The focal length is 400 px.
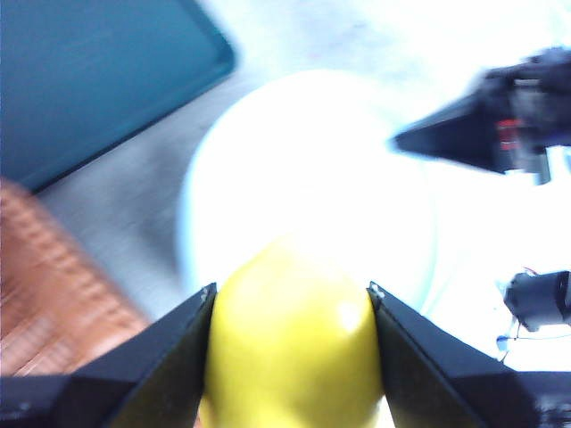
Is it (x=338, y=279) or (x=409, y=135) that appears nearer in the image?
(x=338, y=279)

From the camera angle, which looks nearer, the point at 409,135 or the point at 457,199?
the point at 409,135

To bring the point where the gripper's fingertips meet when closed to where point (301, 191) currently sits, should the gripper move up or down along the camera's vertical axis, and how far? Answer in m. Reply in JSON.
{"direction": "up", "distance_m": 0.043}

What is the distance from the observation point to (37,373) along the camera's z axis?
264 millimetres

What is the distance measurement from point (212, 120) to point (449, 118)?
20.7 centimetres

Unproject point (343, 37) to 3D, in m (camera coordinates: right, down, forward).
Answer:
(0.061, -0.210, 0.482)

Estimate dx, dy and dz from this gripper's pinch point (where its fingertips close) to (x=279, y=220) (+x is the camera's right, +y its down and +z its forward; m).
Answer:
(-0.008, -0.023, 0.135)

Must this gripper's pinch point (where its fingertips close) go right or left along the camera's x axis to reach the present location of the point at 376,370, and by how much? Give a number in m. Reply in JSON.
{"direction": "right", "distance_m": 0.022}

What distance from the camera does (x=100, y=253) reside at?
0.993 feet

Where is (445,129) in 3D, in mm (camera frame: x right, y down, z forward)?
(101, -56, 268)

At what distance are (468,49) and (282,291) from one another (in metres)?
0.608

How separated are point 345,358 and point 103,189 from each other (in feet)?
0.898

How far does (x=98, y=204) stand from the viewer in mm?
311

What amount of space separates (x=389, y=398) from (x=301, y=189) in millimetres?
179

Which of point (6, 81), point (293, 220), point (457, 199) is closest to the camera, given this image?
point (293, 220)

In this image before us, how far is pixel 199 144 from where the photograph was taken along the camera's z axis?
0.361 meters

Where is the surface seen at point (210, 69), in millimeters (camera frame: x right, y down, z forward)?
(-77, -136, 383)

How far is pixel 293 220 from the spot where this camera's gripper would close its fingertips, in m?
0.137

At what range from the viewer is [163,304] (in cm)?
31.3

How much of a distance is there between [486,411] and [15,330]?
28.5cm

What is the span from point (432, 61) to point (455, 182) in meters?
0.171

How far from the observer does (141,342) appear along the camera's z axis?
0.302 feet

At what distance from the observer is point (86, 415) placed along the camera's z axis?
6.9cm

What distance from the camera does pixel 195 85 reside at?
0.370 m

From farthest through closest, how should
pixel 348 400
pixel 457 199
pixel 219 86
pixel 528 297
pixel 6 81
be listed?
1. pixel 457 199
2. pixel 528 297
3. pixel 219 86
4. pixel 6 81
5. pixel 348 400

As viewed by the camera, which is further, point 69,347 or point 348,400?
point 69,347

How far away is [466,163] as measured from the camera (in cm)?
26.9
